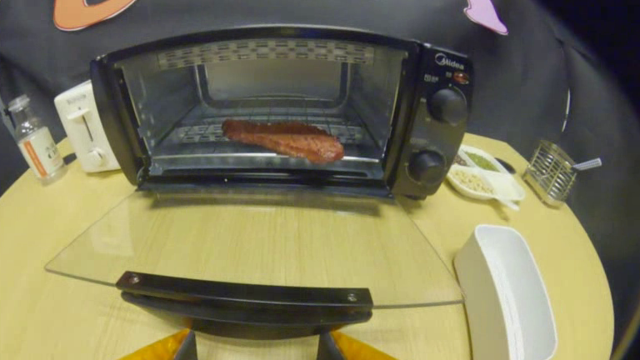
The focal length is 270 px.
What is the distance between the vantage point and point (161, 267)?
18.6 centimetres

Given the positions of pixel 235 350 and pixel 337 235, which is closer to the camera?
pixel 235 350

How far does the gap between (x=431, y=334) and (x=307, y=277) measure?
11.5 cm

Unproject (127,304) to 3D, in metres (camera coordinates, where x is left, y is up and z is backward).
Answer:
(0.146, -0.106, -0.145)

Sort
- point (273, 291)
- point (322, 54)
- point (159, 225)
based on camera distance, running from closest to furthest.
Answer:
point (273, 291) → point (159, 225) → point (322, 54)

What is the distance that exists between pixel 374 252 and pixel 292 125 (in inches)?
6.63

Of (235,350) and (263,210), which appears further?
(263,210)

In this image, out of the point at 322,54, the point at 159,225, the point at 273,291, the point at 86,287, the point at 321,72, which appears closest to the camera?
the point at 273,291

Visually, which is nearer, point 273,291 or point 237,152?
point 273,291

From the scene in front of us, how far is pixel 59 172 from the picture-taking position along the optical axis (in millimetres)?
294

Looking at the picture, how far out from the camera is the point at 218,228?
0.237 metres

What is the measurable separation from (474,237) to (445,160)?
0.095 m

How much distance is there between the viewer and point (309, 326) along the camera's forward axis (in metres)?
0.117

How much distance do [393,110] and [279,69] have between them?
0.235 metres

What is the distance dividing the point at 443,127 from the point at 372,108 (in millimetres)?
100

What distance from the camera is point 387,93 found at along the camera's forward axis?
25.3 centimetres

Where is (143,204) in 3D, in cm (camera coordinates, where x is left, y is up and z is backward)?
(19.9, -2.5, -25.8)

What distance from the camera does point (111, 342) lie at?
0.111 m

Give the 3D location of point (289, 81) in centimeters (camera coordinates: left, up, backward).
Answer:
(4.0, 18.6, -40.8)

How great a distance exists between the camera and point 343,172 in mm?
278

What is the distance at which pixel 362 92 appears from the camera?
0.346 m

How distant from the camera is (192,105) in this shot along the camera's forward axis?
359 mm

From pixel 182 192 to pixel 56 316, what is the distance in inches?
7.88
